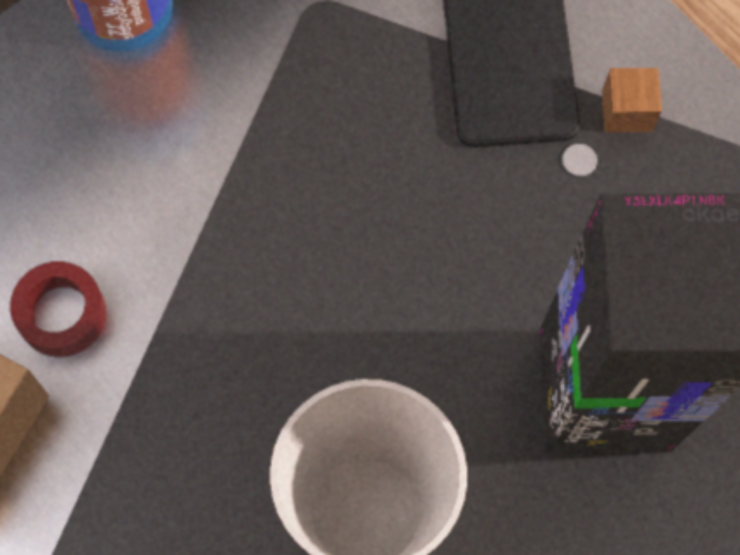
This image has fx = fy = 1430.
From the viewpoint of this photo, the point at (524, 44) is eight hundred fifty-five millimetres away.
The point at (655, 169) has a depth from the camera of eight hundred thirty-nine millimetres.
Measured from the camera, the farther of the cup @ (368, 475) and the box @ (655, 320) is the cup.
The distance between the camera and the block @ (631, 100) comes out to eight hundred twenty-two millimetres.
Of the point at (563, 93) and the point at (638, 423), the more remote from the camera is the point at (563, 93).
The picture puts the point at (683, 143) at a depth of eight hundred forty-four millimetres.
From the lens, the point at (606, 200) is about six hundred thirteen millimetres away.
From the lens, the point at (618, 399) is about six hundred sixty-nine millimetres away.
